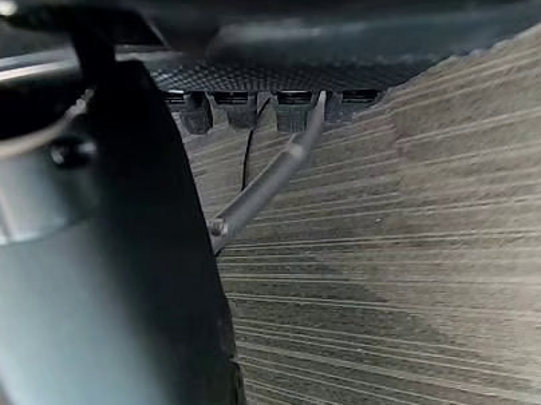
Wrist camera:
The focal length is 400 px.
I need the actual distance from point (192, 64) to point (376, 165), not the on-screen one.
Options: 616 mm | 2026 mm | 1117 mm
616 mm
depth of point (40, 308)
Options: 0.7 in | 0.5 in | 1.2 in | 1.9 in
1.9 in
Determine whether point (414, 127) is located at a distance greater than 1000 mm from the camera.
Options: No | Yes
No
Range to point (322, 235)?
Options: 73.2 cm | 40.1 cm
73.2 cm
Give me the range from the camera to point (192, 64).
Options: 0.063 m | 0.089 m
0.063 m
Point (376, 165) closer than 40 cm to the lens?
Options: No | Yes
No
